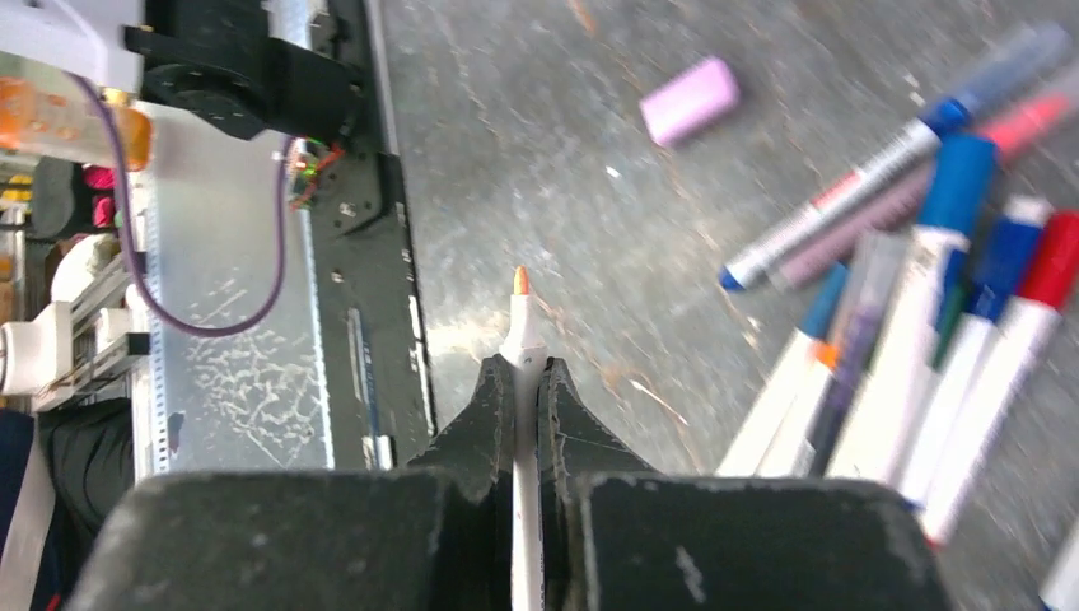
I need the actual distance from the pink marker at (1046, 108) to the pink cap at (695, 98), not the on-screen one.

0.12 meters.

Check which of the white pen at (874, 438) and the pink cap at (695, 98) is farther from the camera.

The pink cap.

0.01 meters wide hole, the pink cap at (695, 98) pass or not

Nope.

